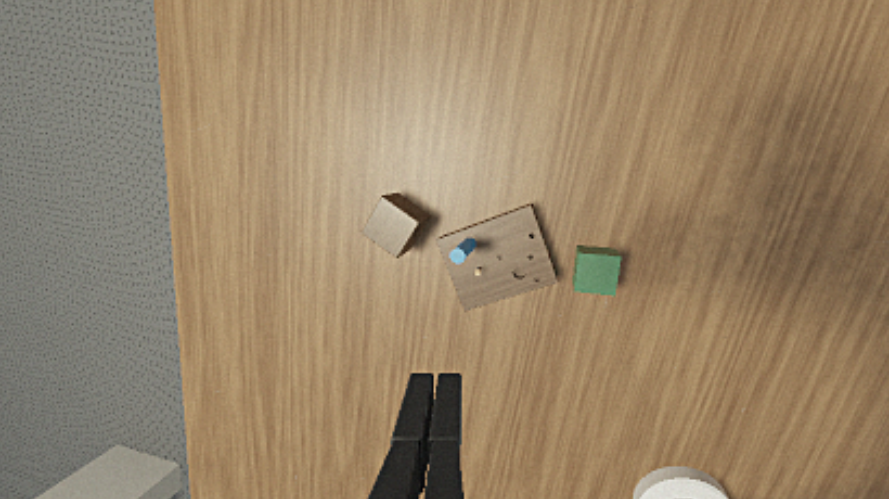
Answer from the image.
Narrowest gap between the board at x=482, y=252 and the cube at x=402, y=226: 1.7 cm
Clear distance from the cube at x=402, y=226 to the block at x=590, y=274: 13.8 cm
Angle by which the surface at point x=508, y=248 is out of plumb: 89°
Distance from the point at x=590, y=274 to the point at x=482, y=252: 9.7 cm
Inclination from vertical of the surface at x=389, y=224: 90°
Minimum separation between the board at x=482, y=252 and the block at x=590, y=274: 1.3 cm
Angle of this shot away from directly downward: 19°
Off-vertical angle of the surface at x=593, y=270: 90°
